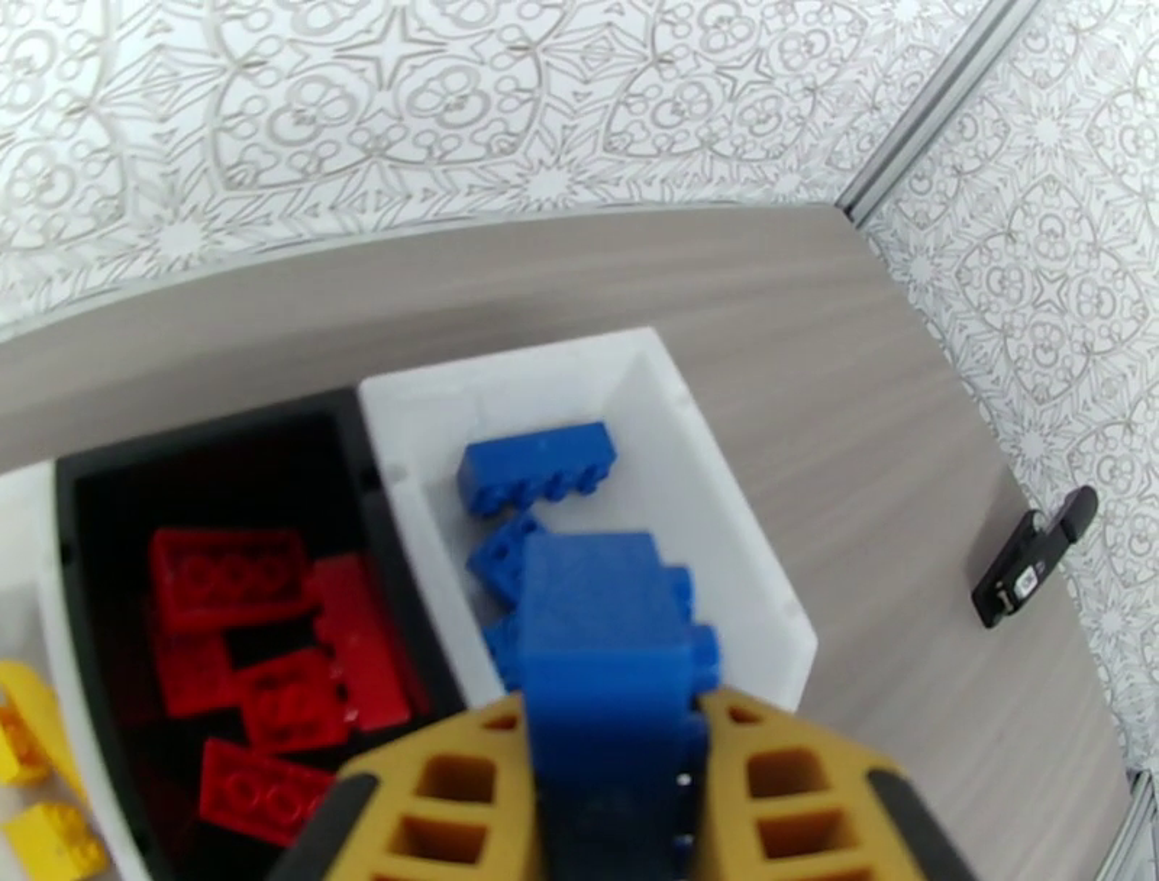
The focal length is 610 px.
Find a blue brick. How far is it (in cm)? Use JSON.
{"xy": [516, 470], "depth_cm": 24.1}
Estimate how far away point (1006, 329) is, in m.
0.476
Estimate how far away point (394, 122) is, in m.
0.285
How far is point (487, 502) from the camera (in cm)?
24.0
